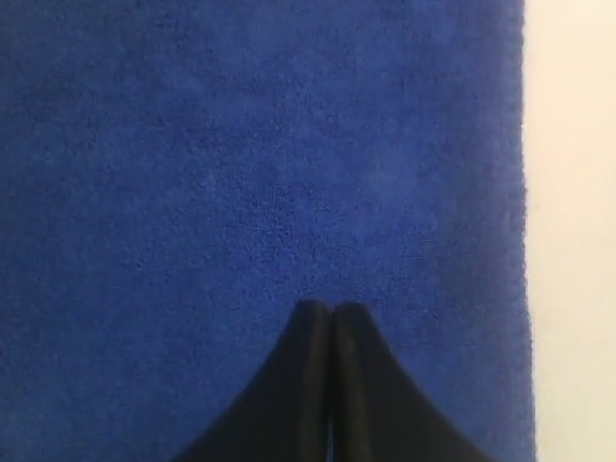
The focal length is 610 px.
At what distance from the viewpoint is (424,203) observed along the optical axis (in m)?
0.173

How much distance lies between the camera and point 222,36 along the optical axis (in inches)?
6.71

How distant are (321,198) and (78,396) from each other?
0.090 metres

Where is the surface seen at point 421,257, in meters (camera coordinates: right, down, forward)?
(0.032, 0.008, 0.175)

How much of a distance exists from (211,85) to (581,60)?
4.17 inches

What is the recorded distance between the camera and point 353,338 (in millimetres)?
100

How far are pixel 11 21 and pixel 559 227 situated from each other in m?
0.166

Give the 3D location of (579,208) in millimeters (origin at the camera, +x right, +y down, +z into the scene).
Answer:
(79, -7, 176)

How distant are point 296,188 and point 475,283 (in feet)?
0.190

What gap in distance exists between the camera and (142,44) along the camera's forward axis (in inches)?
6.76

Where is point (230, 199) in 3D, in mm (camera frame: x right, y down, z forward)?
(-22, -9, 175)

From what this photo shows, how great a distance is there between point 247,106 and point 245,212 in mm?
30

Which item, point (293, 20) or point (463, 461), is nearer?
point (463, 461)

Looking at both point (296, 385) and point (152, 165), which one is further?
point (152, 165)

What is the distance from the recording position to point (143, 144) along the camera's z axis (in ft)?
0.573

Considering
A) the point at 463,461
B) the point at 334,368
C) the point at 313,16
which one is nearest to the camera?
the point at 463,461

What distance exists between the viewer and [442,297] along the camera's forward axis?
17.5cm

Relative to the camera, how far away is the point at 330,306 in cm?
17.7

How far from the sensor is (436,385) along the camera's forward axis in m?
0.178

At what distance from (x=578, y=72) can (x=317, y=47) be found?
7.5cm

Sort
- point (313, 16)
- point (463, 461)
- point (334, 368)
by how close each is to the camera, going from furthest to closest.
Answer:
point (313, 16) > point (334, 368) > point (463, 461)

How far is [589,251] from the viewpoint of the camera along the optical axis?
6.97 inches

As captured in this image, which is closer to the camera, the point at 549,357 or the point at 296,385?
the point at 296,385
